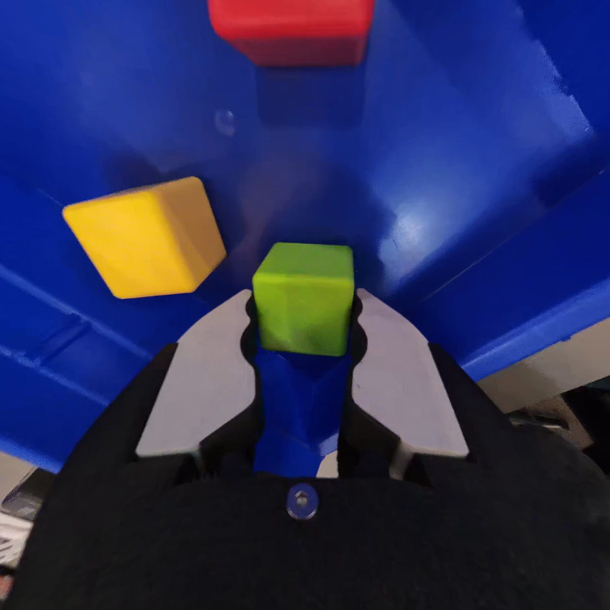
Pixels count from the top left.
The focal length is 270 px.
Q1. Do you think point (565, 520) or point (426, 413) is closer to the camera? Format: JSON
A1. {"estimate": "point (426, 413)"}

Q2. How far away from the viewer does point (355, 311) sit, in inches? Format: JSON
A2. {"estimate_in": 4.8}

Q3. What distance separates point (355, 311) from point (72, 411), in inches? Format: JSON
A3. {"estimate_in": 4.8}

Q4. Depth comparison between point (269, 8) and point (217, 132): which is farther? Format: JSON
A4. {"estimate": "point (217, 132)"}

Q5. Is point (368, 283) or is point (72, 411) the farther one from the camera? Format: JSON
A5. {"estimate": "point (368, 283)"}

